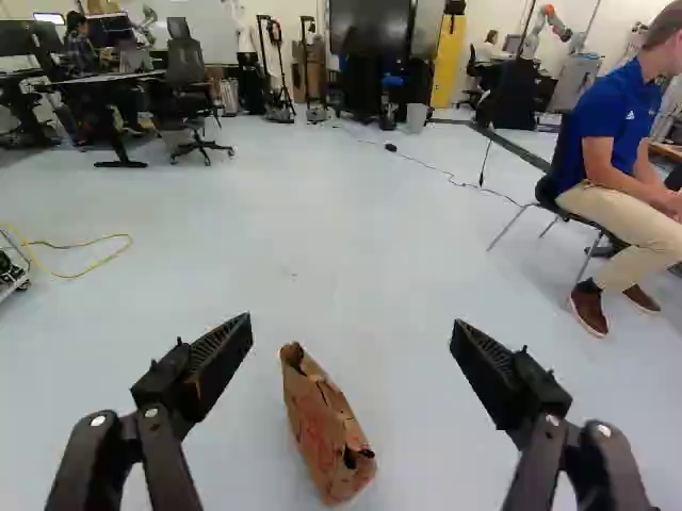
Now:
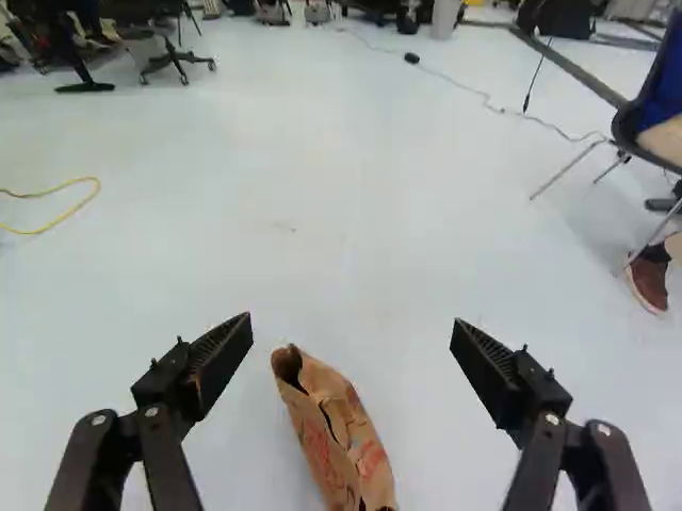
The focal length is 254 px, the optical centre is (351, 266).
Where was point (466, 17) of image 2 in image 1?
[433, 117]
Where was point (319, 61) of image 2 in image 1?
[317, 149]
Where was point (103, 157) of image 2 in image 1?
[136, 218]
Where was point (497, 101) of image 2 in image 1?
[458, 178]
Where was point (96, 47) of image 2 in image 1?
[131, 133]
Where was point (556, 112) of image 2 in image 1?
[507, 185]
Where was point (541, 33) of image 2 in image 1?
[495, 126]
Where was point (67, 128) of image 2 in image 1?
[104, 195]
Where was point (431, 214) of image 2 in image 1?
[407, 262]
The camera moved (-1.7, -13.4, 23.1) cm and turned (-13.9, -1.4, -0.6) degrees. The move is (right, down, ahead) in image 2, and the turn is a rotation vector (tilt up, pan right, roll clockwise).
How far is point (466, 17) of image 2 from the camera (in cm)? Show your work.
Same point in image 1: (433, 117)
Lens distortion: too large to triangulate
Estimated depth ≈ 420.1 cm
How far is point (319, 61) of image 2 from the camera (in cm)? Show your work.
Same point in image 1: (317, 149)
Lens distortion: small
With the camera's turn undone = (317, 149) rotated by (13.9, 1.4, 0.6) degrees = (320, 63)
Disparity in y = 63 − 61 = 2 px, too small to triangulate
Estimated depth ≈ 261.3 cm
